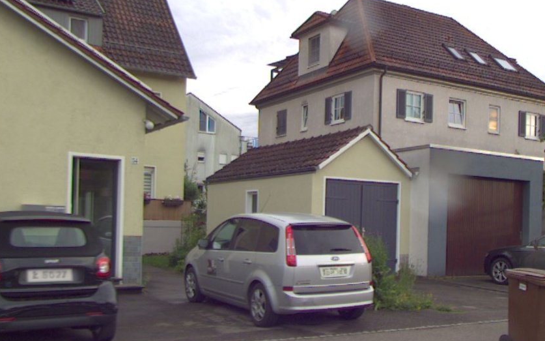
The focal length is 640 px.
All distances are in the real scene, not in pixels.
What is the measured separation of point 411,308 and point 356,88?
54.7 feet

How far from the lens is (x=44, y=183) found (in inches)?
482

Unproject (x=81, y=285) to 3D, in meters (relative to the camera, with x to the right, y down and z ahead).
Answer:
(-2.29, 1.34, 7.72)

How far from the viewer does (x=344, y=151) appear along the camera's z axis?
15701mm

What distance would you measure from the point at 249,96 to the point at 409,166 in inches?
730

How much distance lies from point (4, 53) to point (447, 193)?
11022mm

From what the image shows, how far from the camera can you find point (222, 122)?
57.3 metres

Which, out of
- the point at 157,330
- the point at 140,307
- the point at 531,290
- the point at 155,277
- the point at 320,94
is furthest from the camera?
the point at 320,94

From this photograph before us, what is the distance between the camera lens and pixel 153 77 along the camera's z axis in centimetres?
2489

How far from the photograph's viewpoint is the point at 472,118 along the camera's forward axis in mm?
28305

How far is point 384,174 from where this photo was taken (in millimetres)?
16321

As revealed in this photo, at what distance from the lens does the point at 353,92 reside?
87.3 feet

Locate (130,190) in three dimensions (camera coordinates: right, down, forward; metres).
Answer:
(-2.85, 0.38, 13.05)

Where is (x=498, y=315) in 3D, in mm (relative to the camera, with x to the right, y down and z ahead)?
(3697, 2275, 10189)

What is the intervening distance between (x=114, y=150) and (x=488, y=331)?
783 centimetres

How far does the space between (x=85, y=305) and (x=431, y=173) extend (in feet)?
35.5

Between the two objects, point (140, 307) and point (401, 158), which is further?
point (401, 158)

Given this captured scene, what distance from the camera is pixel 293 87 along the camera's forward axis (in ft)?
100

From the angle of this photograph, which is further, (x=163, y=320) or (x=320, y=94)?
(x=320, y=94)

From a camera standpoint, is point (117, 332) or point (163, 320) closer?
point (117, 332)

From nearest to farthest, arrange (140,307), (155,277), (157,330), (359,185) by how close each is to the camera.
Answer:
1. (157,330)
2. (140,307)
3. (155,277)
4. (359,185)

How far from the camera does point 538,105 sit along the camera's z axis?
30631 millimetres

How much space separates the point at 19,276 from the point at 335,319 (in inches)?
173
